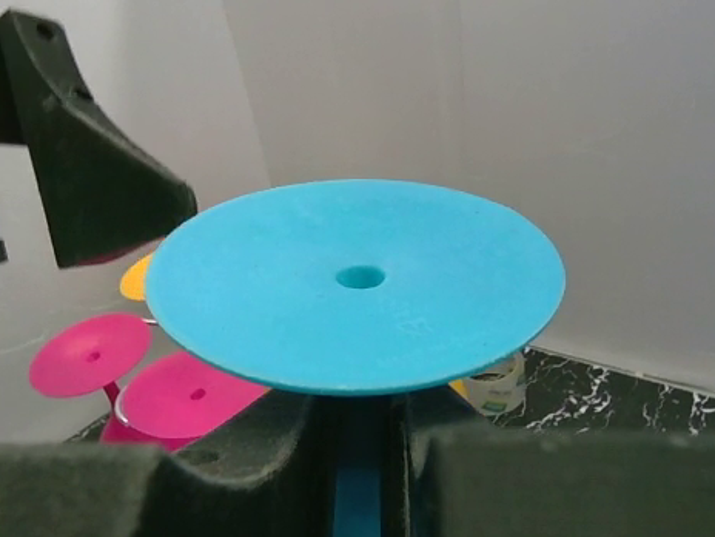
Operator: Pixel (93, 175) — depth?
Robot: 8.6 in.
Operator: What depth does the camera see pixel (607, 357) at?
Robot: 31.2 in.
Operator: If I drew a straight line from pixel (93, 175) to pixel (607, 357), how long would it be?
Robot: 28.8 in.
Operator: distance from camera to pixel (409, 355)?
Robot: 3.4 in.
Operator: Give me the range from the camera to pixel (325, 110).
Robot: 37.4 in.
Operator: How far is pixel (23, 303) from where the picture was taken?
Robot: 32.9 in.
Operator: What depth does the camera see pixel (507, 267) at?
Robot: 4.3 in.
